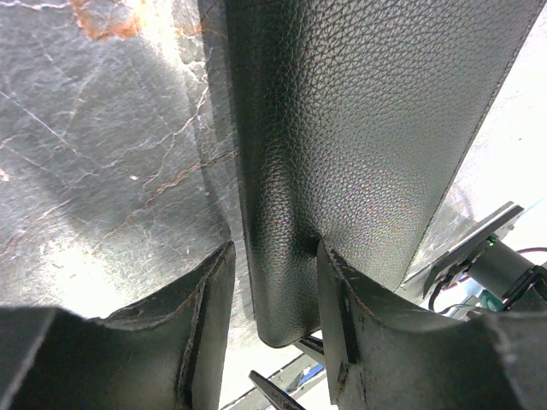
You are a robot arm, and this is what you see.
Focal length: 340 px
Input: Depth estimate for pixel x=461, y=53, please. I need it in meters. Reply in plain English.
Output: Pixel x=461, y=53 has a depth from the camera of 0.128 meters.
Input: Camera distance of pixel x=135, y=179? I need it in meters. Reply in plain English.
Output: The estimated depth of pixel x=135, y=179 from the camera is 0.107 meters.
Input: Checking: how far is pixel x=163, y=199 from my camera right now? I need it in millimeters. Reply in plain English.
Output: The range from the camera to pixel x=163, y=199 is 119 millimeters.
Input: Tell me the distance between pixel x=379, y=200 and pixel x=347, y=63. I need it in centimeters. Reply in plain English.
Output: Measured in 3D, the distance from pixel x=379, y=200 to pixel x=347, y=63 is 7.6 centimeters.
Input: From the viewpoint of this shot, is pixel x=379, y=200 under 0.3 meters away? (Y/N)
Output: Y
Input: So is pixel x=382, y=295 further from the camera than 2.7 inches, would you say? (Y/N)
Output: Y
